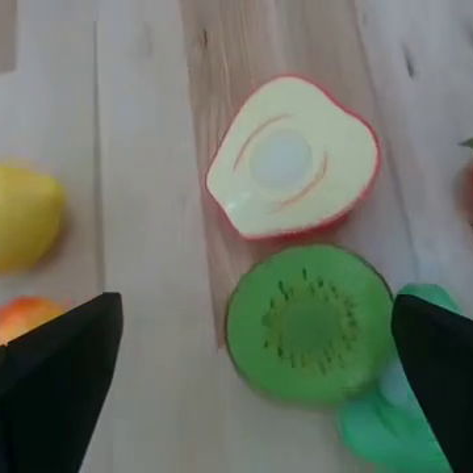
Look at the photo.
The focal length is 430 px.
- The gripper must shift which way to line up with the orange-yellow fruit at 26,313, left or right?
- Left
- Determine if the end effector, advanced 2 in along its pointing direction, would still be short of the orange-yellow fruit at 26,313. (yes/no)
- No
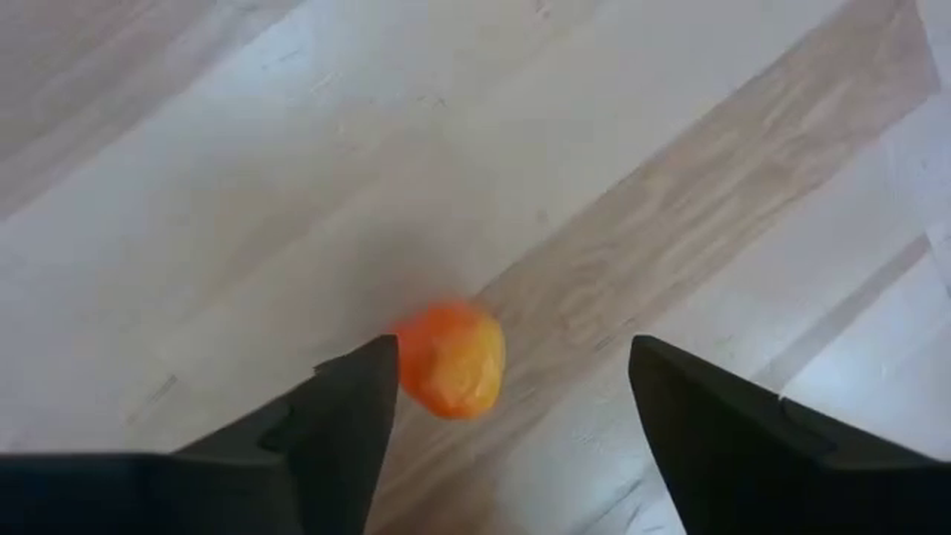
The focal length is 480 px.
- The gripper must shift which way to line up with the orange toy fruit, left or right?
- Left
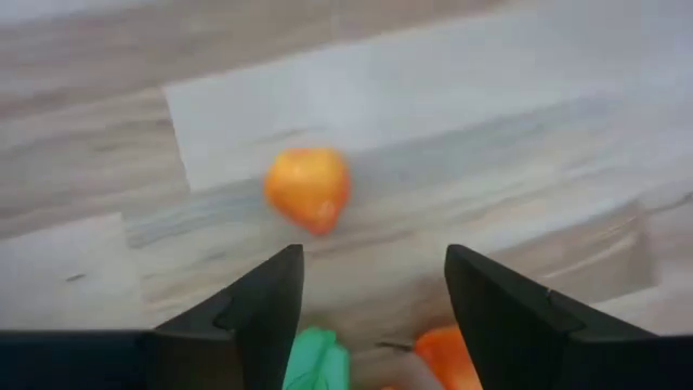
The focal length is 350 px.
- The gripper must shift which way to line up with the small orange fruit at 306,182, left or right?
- Left
